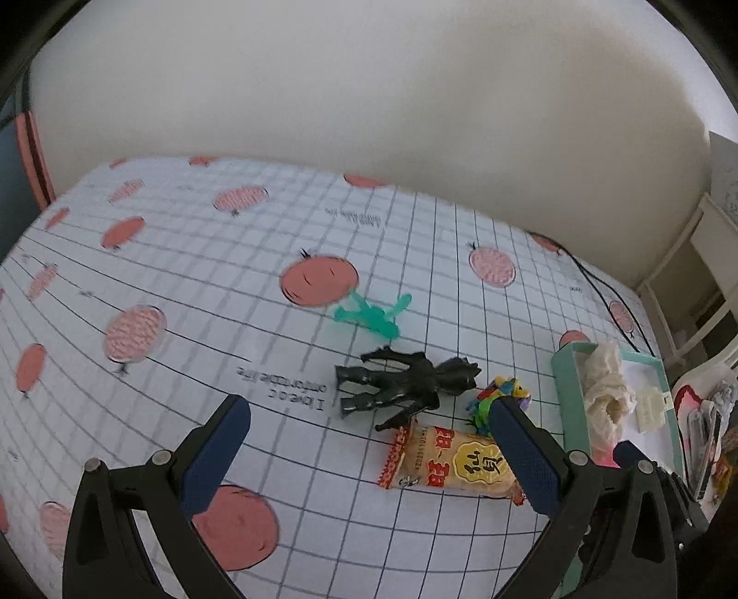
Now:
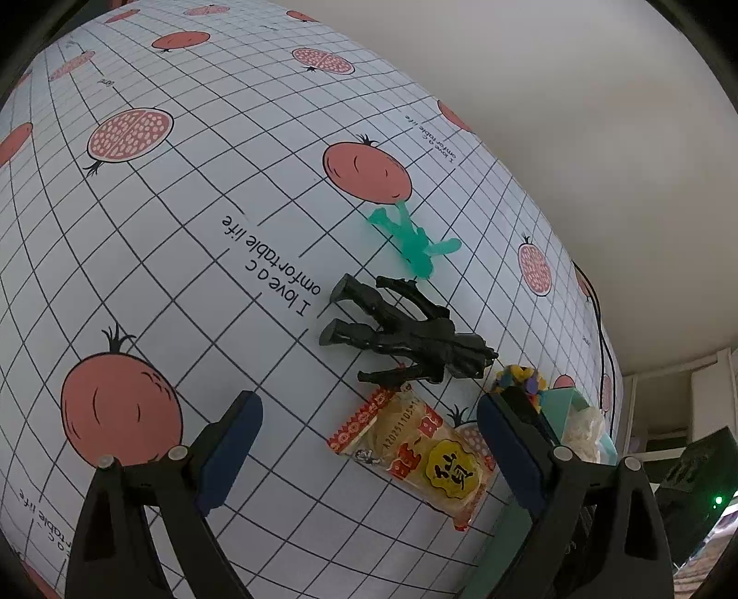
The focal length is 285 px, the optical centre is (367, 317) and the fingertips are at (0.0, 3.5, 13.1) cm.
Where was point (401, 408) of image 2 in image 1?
[417, 438]
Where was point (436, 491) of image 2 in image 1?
[476, 484]
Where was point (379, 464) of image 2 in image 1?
[418, 483]
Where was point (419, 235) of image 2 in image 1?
[375, 310]
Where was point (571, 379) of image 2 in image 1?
[575, 331]
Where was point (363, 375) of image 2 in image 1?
[379, 426]
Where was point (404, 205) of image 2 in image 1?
[356, 292]
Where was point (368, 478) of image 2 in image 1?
[420, 497]
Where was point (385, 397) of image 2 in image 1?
[404, 436]
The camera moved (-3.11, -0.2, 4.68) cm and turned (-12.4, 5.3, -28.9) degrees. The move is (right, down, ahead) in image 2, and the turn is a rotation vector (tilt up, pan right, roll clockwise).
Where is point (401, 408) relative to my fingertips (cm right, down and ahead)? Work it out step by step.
Match in image 1: (417, 438)
Lens distortion: small
Without the rotation = (417, 438) rotated by (12.4, -5.3, 28.9) degrees = (343, 374)
Parallax in x = 343 - 401 = -58 px
Pixels from centre = 343 - 367 = -24 px
Depth = (focal length * move right - pixels from centre * move ahead) / parallax = (285 * (-3.11) - (-24) * 4.68) / (-58) = (-886.35 - (-112.32)) / (-58) = -774.03 / (-58) = 13.3 cm
Right of the camera ~ 1.7 cm
Down from the camera ~ 4.4 cm
Offset = (right, down, depth) - fingertips = (1.7, 4.4, 13.3) - (0.0, 3.5, 13.1) = (1.7, 0.9, 0.2) cm
If I closed now, would that point be between the fingertips? yes
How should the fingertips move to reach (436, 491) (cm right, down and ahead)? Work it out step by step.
Match in image 1: (476, 484)
Lens distortion: too large to triangulate
Estimated depth ~ 12.0 cm
Right of the camera ~ 3.4 cm
Down from the camera ~ 8.7 cm
Offset = (right, down, depth) - fingertips = (3.4, 8.7, 12.0) - (0.0, 3.5, 13.1) = (3.4, 5.2, -1.1) cm
If I closed now, would that point be between the fingertips? no
